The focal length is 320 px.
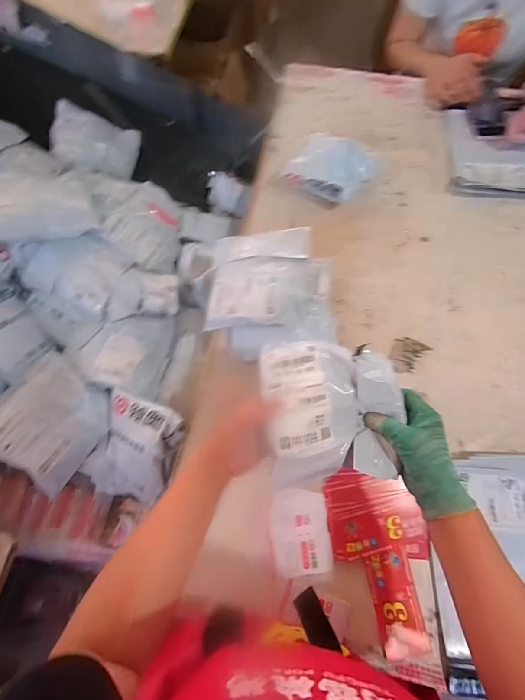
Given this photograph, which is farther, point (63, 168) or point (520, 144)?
point (63, 168)

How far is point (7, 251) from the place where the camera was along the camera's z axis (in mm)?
679

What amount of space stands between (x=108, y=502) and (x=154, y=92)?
97.4 centimetres

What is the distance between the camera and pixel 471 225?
67.0 cm

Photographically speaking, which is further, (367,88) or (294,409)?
(367,88)

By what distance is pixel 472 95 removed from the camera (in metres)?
0.695

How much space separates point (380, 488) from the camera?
524mm

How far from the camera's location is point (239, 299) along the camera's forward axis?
54.9 cm

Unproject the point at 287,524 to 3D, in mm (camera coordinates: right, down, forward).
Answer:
(39, 276, 511)

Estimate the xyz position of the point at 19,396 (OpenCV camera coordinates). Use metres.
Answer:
(-0.447, 0.086, 0.594)

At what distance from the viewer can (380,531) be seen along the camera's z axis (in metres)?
0.506

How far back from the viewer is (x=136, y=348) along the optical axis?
2.312 ft

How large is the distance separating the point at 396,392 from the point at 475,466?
9.78 inches

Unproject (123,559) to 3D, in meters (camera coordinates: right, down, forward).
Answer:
(-0.140, 0.210, 0.324)

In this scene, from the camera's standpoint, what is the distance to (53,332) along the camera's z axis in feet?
2.268

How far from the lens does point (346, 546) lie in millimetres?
505

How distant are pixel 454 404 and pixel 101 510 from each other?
0.698 m

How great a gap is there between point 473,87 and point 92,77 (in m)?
0.885

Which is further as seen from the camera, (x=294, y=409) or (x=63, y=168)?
(x=63, y=168)

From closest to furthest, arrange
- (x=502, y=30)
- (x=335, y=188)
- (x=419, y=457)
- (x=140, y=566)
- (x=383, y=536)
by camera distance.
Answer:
(x=140, y=566) < (x=419, y=457) < (x=383, y=536) < (x=335, y=188) < (x=502, y=30)

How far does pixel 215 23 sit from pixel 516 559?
184.4cm

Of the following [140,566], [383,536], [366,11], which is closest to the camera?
[140,566]

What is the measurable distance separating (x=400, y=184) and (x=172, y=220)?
0.526m
